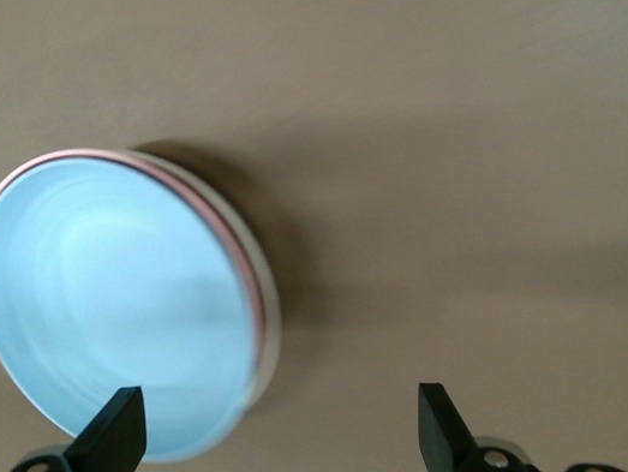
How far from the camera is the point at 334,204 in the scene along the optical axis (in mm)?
269

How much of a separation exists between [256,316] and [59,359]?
15.9 cm

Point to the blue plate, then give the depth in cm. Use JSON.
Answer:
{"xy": [105, 308], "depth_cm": 30.8}

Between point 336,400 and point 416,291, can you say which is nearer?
point 416,291

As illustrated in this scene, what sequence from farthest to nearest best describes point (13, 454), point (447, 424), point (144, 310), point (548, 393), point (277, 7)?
1. point (13, 454)
2. point (144, 310)
3. point (548, 393)
4. point (277, 7)
5. point (447, 424)

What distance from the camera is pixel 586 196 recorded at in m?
0.23

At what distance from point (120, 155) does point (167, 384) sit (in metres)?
0.15

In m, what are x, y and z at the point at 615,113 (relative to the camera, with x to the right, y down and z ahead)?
(0.141, -0.057, 0.214)

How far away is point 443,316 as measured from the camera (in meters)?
0.27

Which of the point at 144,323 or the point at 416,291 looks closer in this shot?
the point at 416,291

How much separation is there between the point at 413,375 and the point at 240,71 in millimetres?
208

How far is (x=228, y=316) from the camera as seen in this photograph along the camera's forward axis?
0.915ft

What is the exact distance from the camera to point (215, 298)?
279 mm

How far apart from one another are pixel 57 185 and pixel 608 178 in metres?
0.30

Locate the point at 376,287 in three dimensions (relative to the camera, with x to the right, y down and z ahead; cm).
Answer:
(3.7, 3.1, 27.7)

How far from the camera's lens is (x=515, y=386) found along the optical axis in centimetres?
27.0

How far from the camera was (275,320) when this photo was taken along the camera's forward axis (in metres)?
0.29

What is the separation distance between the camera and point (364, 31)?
235 millimetres
